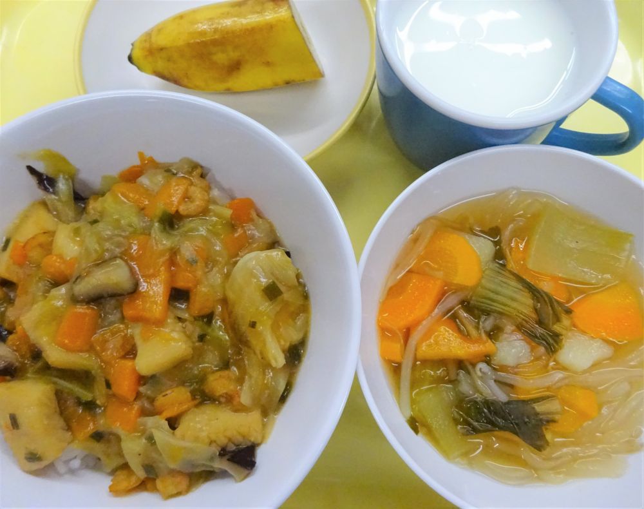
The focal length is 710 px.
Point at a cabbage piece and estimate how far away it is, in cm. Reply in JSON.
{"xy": [268, 303], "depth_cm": 25.6}
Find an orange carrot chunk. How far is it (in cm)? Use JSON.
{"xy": [148, 281], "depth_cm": 25.5}
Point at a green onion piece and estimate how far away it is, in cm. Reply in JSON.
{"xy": [509, 417], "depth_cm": 29.1}
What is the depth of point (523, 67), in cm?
29.4
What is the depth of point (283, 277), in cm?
26.0
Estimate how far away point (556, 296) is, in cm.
31.3
